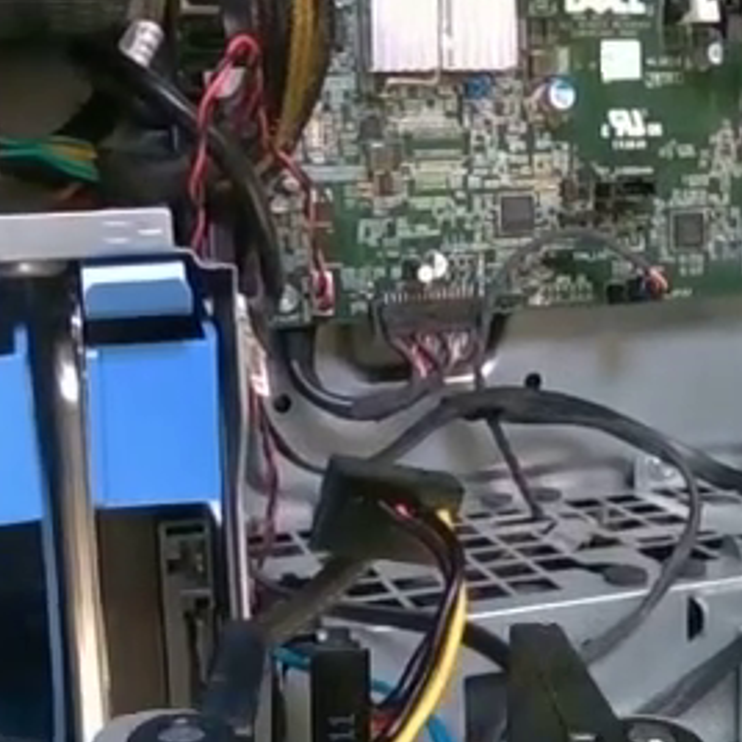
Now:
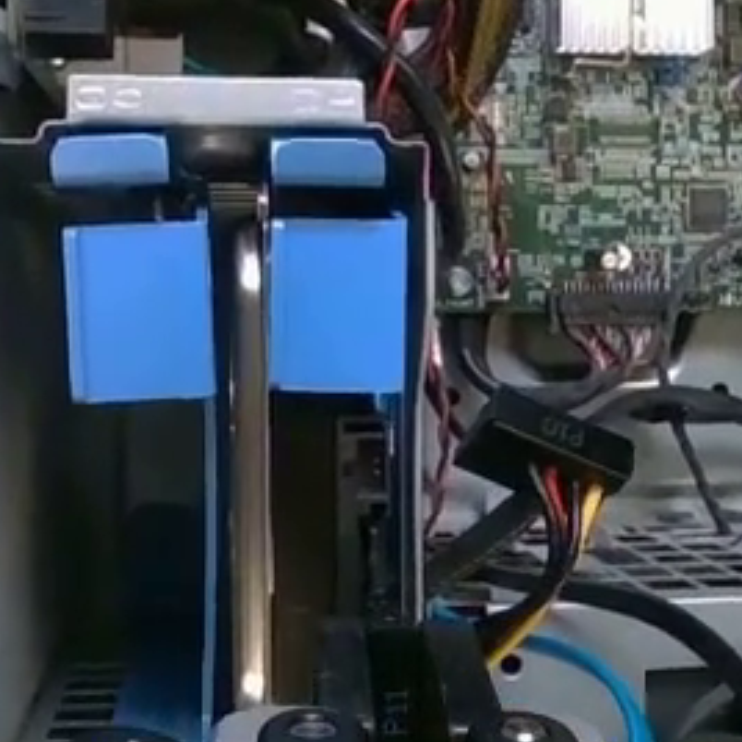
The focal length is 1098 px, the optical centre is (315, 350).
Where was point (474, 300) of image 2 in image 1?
[301, 315]
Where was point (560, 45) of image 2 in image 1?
[373, 64]
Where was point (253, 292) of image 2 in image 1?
[72, 401]
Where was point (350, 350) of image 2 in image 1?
[167, 464]
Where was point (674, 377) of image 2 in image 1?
[489, 373]
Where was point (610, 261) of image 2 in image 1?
[427, 273]
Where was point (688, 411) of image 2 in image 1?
[503, 411]
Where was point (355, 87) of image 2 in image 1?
[163, 213]
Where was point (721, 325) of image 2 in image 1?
[531, 319]
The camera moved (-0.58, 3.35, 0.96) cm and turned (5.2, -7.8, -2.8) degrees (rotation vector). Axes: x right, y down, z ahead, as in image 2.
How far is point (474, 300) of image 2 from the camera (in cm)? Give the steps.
Match in image 1: (301, 315)
Lens distortion: small
Without the rotation = (301, 315) rotated by (-5.2, 7.8, 2.8) degrees = (451, 418)
Disparity in y = 418 − 300 = 118 px
Pixels from centre = 418 − 350 = 68 px
Depth = (focal length × move down − pixels from centre × move ahead) ÷ disparity = (1098 × 3.35 − 68 × 0.96) ÷ 118 = (3678.3 − 65.28) ÷ 118 = 3613.02 ÷ 118 = 30.6 cm
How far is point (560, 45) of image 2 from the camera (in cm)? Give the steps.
Match in image 1: (373, 64)
Lens distortion: small
Without the rotation = (373, 64) rotated by (-5.2, 7.8, 2.8) degrees = (534, 171)
Disparity in y = 171 − 45 = 126 px
Pixels from centre = 171 − 350 = -179 px
Depth = (focal length × move down − pixels from centre × move ahead) ÷ disparity = (1098 × 3.35 − (-179) × 0.96) ÷ 126 = (3678.3 − (-171.84)) ÷ 126 = 3850.14 ÷ 126 = 30.6 cm
